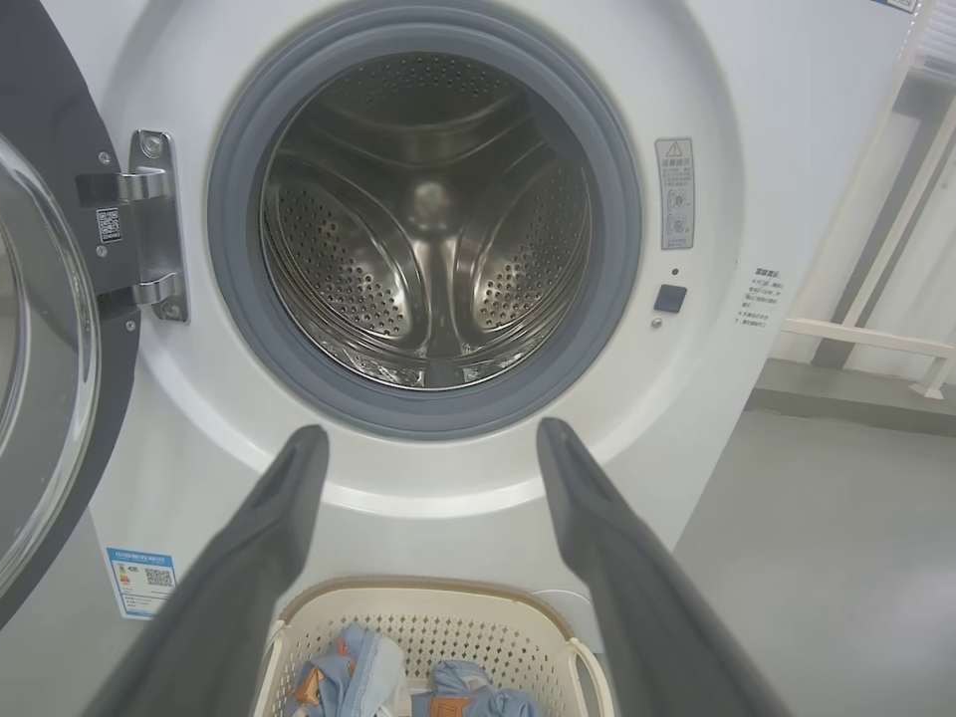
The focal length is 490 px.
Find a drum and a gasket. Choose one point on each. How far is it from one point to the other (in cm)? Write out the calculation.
Drum: pixel (426, 219), depth ~ 40.1 cm
Gasket: pixel (247, 300), depth ~ 39.4 cm
Gap in the image plane ~ 15.9 cm
Depth gap = 40.1 - 39.4 = 0.7 cm
Distance = sqrt(gap in the image plane**2 + depth gap**2) = sqrt(15.9**2 + 0.7**2) = 15.9 cm
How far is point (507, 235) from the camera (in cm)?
40.6
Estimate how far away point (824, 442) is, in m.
1.21
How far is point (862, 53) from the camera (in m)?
0.31
